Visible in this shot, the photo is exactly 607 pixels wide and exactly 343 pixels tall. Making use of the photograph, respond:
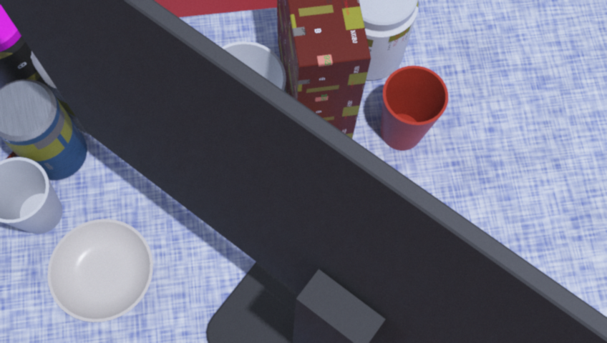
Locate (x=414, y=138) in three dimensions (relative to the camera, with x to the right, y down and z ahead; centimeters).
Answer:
(11.9, -3.6, 76.6)

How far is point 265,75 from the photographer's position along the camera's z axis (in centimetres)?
80.0

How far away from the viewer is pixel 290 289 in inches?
29.37

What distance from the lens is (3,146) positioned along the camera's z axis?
2.634 ft

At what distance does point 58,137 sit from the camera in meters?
0.712

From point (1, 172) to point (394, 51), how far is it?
0.429 metres

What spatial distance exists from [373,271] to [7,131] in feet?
1.428

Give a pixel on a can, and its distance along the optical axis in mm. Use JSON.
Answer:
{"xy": [40, 128], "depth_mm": 681}

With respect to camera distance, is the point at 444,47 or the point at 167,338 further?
the point at 444,47

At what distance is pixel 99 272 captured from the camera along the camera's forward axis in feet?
2.472

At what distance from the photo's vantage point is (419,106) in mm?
796

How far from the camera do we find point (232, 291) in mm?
754

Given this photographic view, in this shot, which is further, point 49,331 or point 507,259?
point 49,331

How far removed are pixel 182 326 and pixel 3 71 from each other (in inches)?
12.52

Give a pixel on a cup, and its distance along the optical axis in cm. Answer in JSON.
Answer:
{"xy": [411, 103], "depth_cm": 80.1}

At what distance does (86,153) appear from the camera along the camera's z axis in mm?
798

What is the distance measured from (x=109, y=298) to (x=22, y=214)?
0.137 meters

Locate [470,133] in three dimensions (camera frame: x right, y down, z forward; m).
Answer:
(0.192, -0.044, 0.822)

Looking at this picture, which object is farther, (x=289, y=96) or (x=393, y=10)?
(x=393, y=10)
